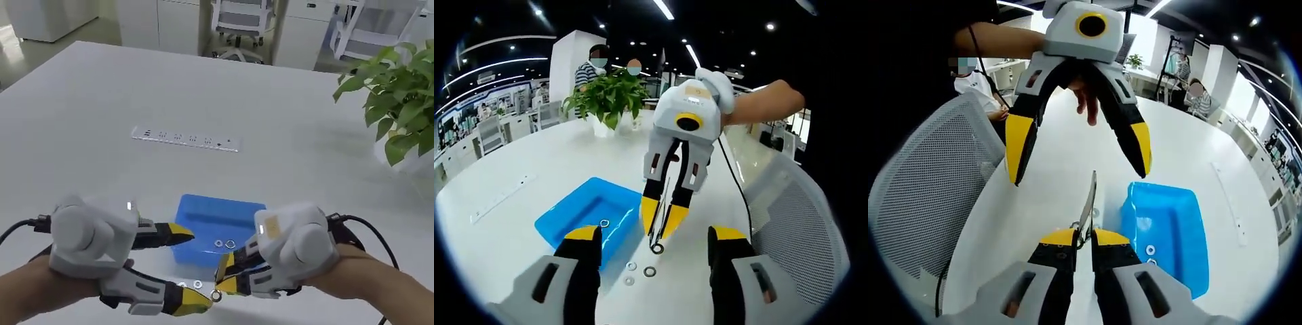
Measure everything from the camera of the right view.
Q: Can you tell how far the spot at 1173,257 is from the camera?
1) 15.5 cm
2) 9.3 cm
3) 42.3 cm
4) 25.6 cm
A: 1
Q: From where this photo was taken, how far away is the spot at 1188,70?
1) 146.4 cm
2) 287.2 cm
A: 1
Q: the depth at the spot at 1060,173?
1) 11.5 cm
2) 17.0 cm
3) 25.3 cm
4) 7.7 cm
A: 3
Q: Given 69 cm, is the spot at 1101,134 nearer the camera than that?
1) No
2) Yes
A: 2
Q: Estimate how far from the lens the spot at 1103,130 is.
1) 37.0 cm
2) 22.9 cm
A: 1
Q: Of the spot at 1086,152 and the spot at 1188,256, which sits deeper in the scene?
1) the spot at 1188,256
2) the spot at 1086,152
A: 2
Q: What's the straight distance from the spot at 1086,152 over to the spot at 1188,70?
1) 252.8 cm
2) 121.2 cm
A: 1
